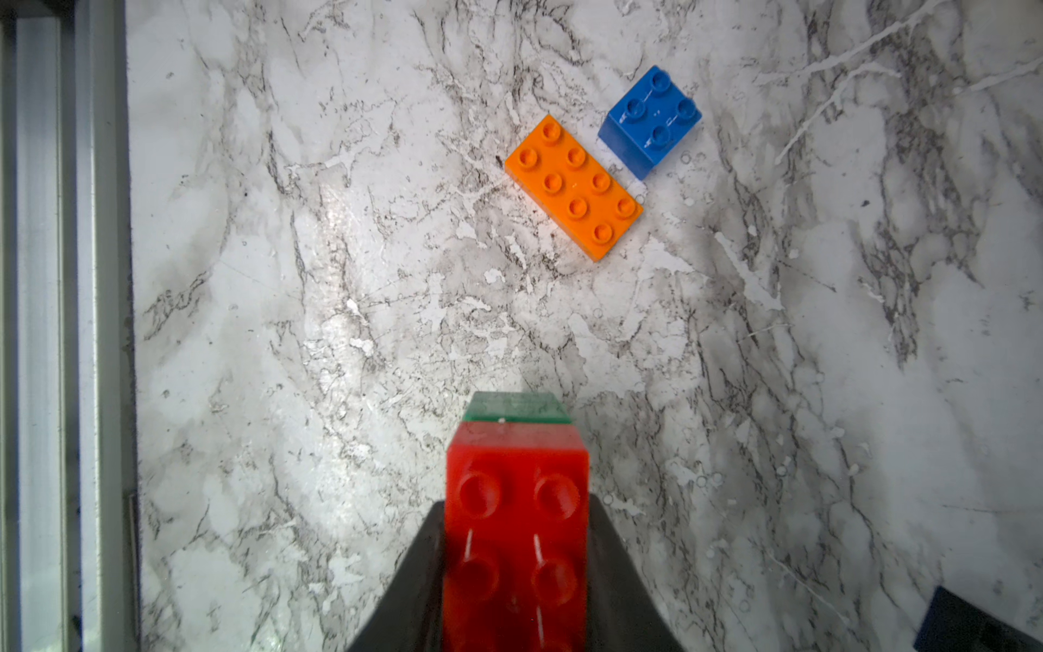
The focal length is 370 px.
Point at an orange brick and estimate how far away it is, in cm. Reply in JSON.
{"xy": [552, 166], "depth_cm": 17.4}
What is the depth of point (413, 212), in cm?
18.2
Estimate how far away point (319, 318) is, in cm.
17.9
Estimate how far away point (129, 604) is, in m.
0.173
